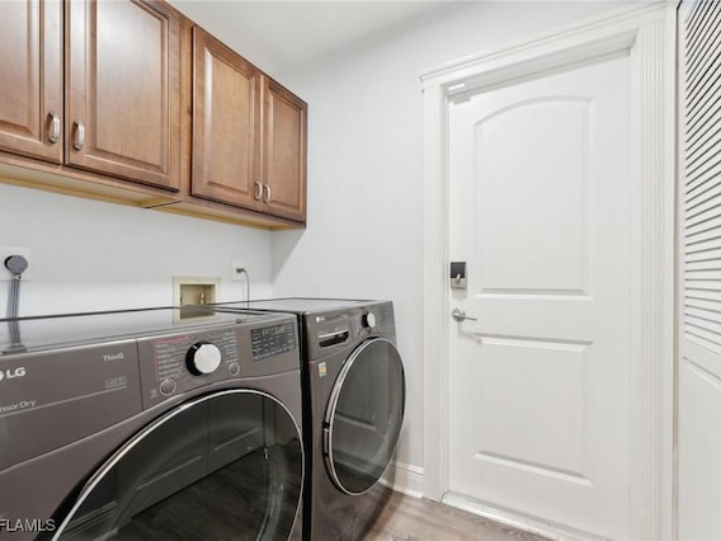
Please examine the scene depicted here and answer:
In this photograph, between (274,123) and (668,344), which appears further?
(274,123)

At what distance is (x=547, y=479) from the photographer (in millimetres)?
1441

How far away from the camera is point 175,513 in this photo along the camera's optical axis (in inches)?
30.0

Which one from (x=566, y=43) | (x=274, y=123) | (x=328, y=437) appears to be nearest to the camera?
(x=328, y=437)

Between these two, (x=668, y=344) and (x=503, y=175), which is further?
(x=503, y=175)

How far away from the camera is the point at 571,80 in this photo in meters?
1.41

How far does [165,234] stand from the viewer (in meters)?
1.62

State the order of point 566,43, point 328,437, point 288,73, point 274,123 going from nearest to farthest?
point 328,437 < point 566,43 < point 274,123 < point 288,73

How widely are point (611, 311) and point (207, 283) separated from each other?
1832 millimetres

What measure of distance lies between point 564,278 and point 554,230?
0.21 m

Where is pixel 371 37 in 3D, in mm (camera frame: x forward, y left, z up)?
(1824, -60, 1231)

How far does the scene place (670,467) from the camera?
1.19 metres

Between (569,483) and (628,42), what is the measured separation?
5.83ft

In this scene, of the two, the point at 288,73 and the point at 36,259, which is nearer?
the point at 36,259

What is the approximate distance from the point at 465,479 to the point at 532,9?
2.12 metres

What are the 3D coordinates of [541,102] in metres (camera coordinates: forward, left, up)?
(1.47, -0.79, 0.73)

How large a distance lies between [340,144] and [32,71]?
4.03ft

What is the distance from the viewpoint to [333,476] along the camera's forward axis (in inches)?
45.7

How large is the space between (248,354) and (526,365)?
3.90ft

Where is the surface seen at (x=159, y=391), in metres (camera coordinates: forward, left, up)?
(0.72, 0.41, -0.25)

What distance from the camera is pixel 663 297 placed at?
120 cm

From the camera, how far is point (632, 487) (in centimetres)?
127

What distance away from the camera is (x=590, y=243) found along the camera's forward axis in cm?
137
